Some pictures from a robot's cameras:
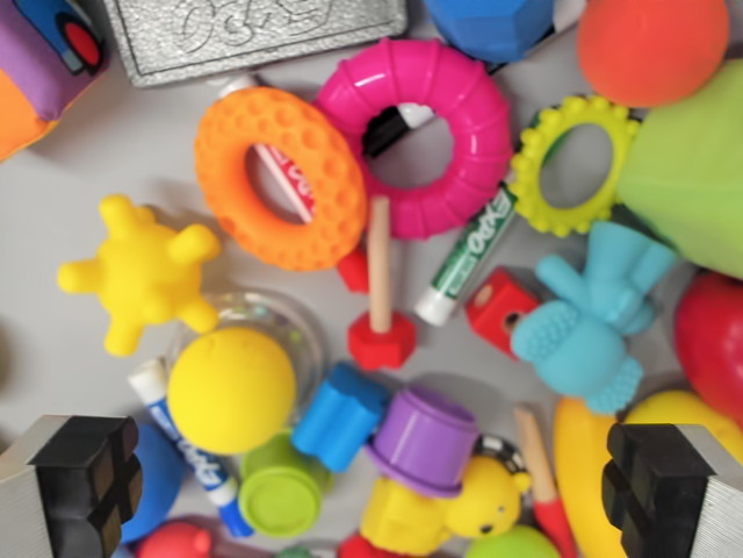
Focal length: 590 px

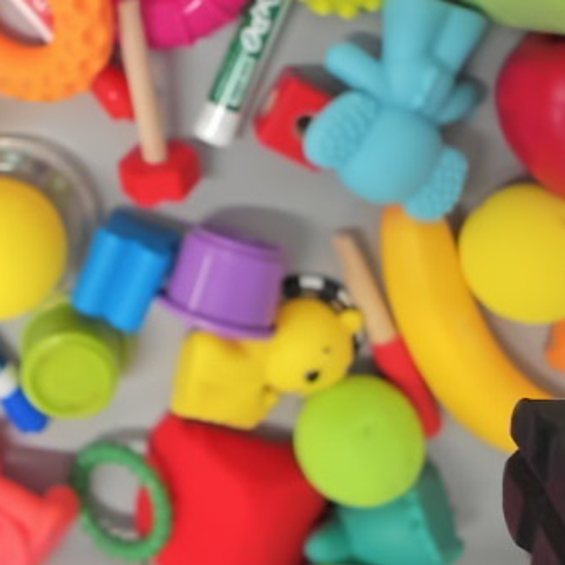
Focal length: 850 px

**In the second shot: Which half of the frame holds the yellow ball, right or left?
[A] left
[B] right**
[B] right

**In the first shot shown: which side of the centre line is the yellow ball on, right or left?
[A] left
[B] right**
[A] left

